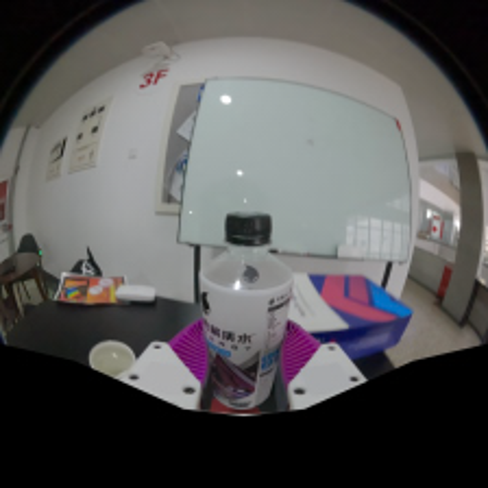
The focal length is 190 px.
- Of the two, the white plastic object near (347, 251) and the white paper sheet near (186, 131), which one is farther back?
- The white paper sheet
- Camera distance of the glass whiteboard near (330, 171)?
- 29.5 in
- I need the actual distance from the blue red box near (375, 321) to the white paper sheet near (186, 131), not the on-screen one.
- 54.5 in
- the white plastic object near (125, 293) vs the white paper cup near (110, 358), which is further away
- The white plastic object
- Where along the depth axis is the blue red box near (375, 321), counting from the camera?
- 12.3 in
